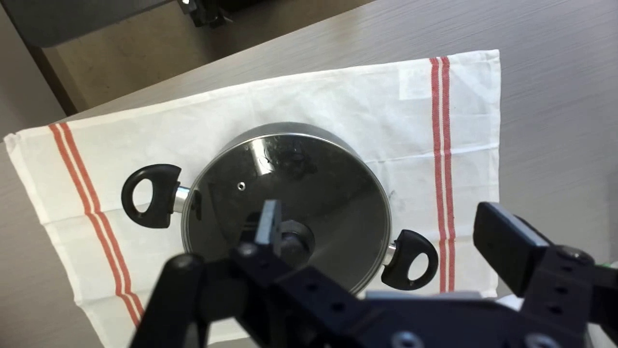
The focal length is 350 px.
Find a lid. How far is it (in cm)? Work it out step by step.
Pixel: (292, 168)
Endpoints: (194, 183), (389, 226)
Size in the image = sqrt((389 - 194)^2 + (226 - 183)^2) = 200 px
True size ≈ 23.2 cm
Depth = focal length * true size / size in the image = 350 * 23.2 / 200 = 40.6 cm
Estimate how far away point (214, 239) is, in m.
0.42
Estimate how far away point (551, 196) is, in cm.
54.1
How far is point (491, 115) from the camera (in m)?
0.49
